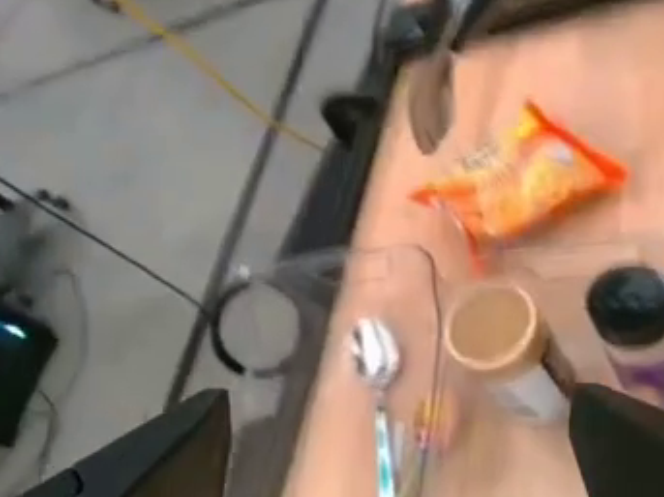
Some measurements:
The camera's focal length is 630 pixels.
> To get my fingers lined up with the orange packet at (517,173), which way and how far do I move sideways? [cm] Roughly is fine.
13 cm right, more or less.
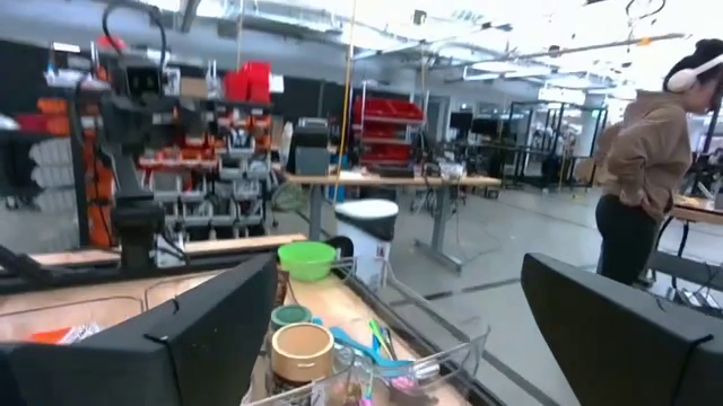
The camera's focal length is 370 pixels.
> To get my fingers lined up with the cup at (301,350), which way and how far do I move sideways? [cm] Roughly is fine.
7 cm left, more or less.
